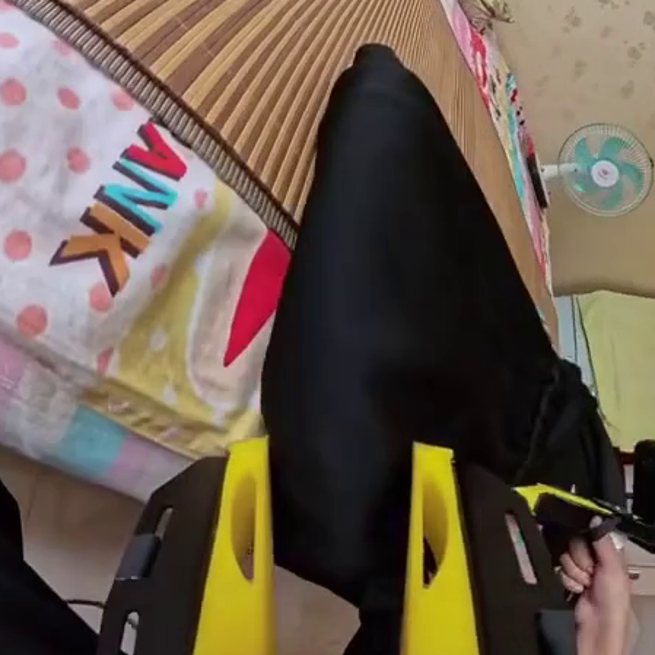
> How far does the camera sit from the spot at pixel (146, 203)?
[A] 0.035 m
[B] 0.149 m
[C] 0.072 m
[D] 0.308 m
B
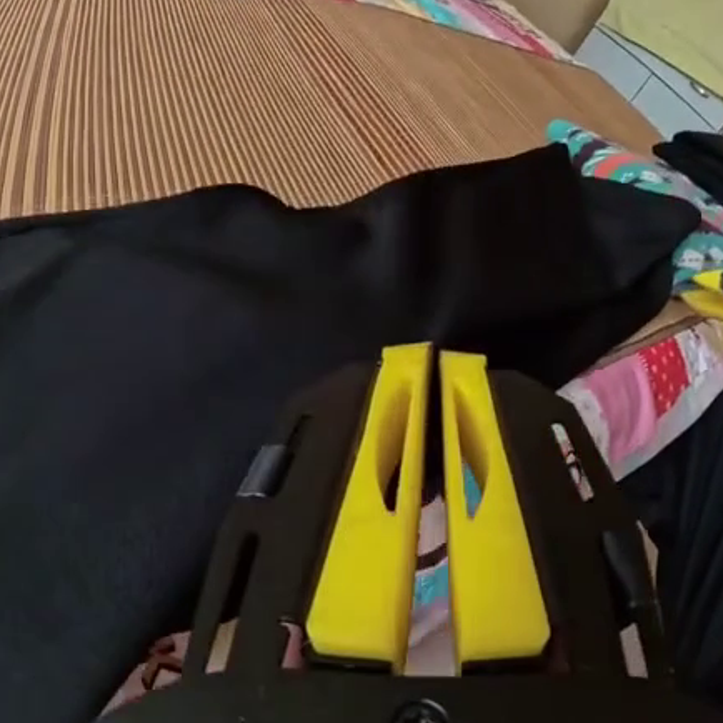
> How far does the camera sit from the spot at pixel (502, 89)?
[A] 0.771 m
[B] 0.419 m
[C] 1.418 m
A
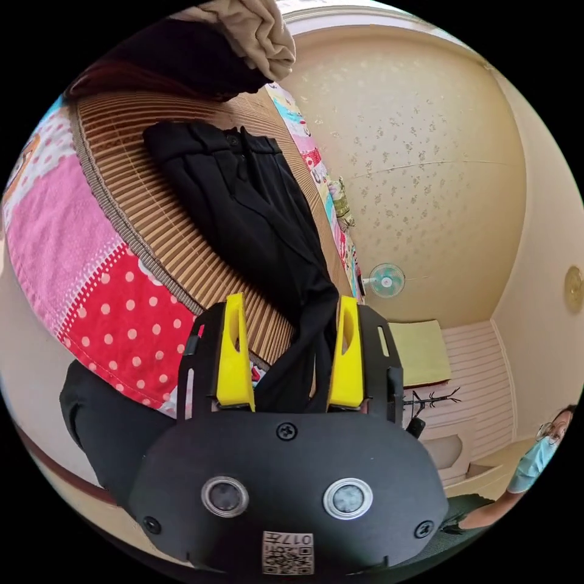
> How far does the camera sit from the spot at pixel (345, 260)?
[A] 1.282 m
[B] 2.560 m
A
